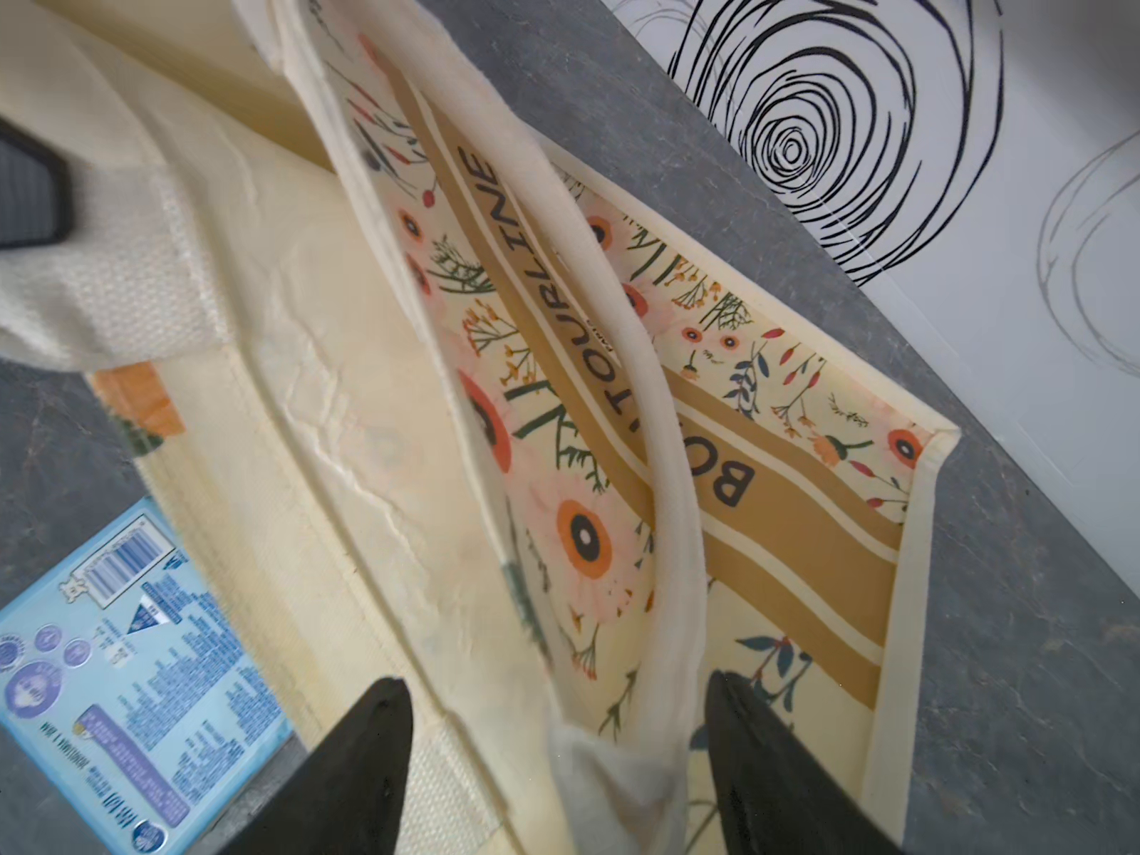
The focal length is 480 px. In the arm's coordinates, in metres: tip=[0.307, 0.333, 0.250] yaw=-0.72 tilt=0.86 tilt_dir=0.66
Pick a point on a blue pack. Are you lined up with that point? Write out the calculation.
Blue pack: at (117, 667)
Going straight down, the gripper lands at: (482, 647)
Gap right in the picture ≈ -0.174 m
Gap up in the picture ≈ -0.006 m
Picture right, in the arm's axes = (cos(yaw), sin(yaw)) = (cos(-0.72), sin(-0.72)) = (0.752, -0.659)
Picture up, in the arm's axes = (-sin(yaw), cos(yaw)) = (0.659, 0.752)
Move = gap right * picture right + gap up * picture up = -0.174 * (0.752, -0.659) + (-0.006) * (0.659, 0.752) = (-0.135, 0.110) m
New position = tip + move = (0.307, 0.333) + (-0.135, 0.110) = (0.172, 0.443) m
Length of the move = sqrt((-0.135)^2 + 0.110^2) = 0.174 m
Lined up (within 0.02 m)? 0.174 >= 0.02, so no
